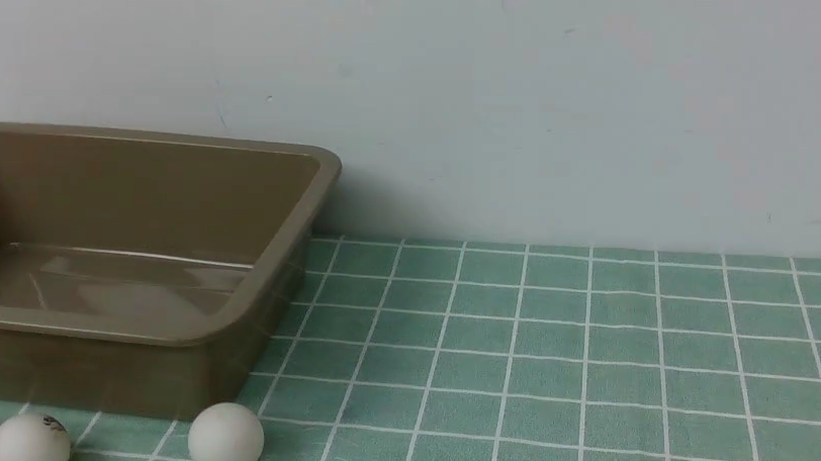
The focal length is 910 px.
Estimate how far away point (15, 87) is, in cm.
69.1
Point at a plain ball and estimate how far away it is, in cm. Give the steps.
Location: (225, 437)
Opposite edges: (188, 440), (263, 440)
Size in pixels = 263 - 188 = 75 px
True size: about 3.9 cm
Depth = focal length * true size / size in pixels = 910 * 3.9 / 75 = 47.3 cm
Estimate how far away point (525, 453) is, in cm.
51.9
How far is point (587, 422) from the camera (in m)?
0.538
